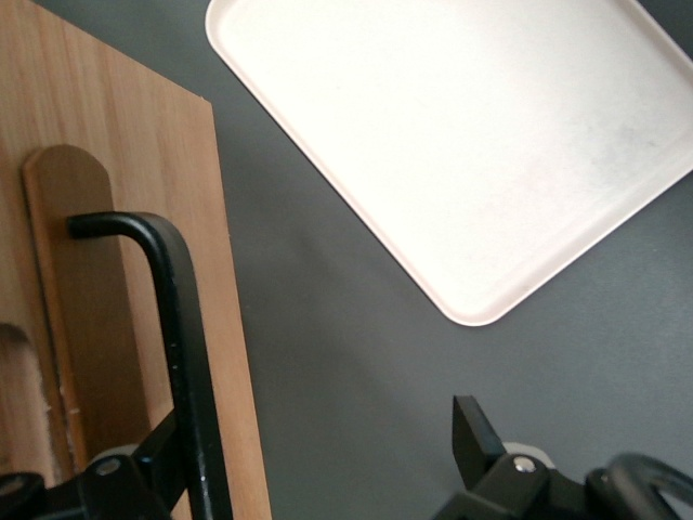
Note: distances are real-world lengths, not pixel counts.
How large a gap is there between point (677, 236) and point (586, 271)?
74 mm

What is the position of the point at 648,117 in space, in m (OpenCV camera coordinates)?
(0.239, -0.115, 0.332)

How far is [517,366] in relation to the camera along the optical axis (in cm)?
37.6

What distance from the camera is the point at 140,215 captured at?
0.420 feet

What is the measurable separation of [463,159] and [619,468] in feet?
0.994

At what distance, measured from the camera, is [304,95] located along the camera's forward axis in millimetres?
377

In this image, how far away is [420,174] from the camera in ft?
1.209

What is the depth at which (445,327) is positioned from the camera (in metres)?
0.383

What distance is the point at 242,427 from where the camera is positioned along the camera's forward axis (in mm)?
231

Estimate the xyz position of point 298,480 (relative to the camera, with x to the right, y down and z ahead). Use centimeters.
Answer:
(-5.5, 22.7, 42.8)

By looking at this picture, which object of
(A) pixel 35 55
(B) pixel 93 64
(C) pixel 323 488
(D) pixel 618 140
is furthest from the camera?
(C) pixel 323 488

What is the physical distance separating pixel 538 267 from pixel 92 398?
1.107 feet

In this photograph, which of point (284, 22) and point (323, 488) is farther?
point (323, 488)

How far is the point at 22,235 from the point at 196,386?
0.221 ft

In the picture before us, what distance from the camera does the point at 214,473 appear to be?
11.9 cm

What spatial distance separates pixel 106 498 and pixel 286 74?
0.364 meters

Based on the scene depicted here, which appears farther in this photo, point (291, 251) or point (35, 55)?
point (291, 251)

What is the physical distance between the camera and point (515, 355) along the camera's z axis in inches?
14.74

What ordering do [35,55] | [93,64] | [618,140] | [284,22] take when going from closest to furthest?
[35,55], [93,64], [618,140], [284,22]

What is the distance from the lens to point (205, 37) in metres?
0.387

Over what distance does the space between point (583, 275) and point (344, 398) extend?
0.802ft

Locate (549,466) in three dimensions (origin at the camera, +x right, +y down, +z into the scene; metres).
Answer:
(0.048, 0.050, 0.100)

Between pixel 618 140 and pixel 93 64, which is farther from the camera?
pixel 618 140
